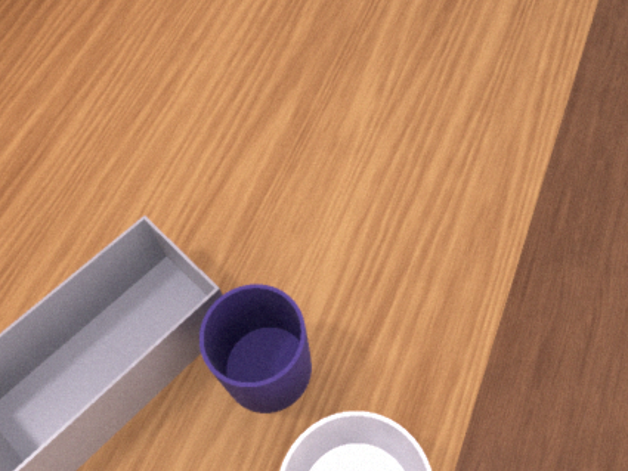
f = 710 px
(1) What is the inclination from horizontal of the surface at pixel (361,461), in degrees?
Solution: Approximately 0 degrees
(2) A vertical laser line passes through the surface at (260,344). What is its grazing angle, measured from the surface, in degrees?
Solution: Approximately 90 degrees
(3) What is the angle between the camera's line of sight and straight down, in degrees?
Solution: Approximately 26 degrees
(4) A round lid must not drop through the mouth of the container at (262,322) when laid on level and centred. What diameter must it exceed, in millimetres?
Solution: Approximately 76 mm
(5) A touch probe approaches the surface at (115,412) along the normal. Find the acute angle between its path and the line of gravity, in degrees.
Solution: Approximately 90 degrees
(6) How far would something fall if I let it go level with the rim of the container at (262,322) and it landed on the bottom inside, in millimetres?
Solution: Approximately 95 mm
